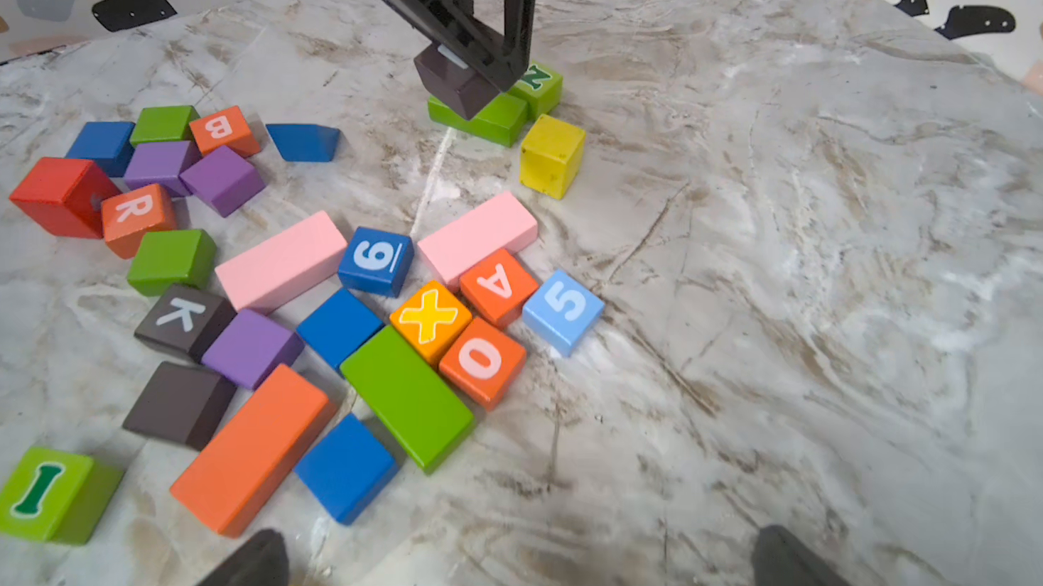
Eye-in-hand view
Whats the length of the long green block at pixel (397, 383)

2.4 inches

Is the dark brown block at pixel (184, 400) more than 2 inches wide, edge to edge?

no

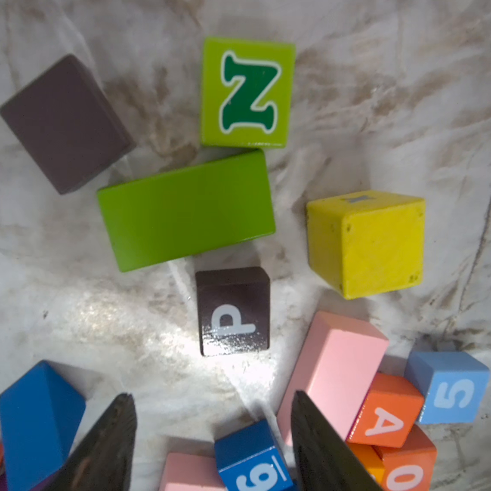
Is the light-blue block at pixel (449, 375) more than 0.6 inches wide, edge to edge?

yes

